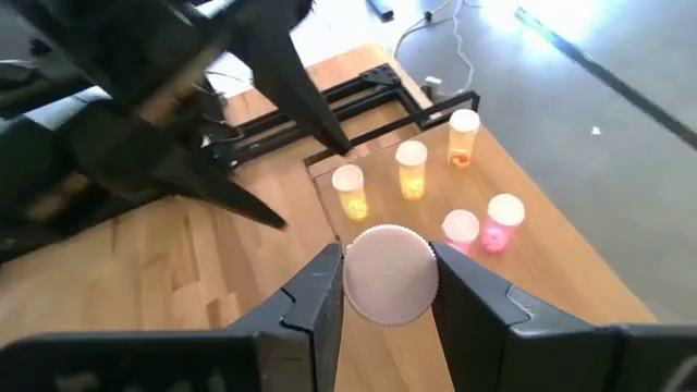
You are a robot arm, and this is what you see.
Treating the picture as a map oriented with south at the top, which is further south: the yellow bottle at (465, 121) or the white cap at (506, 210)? The yellow bottle
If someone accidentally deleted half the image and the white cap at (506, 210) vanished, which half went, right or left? Right
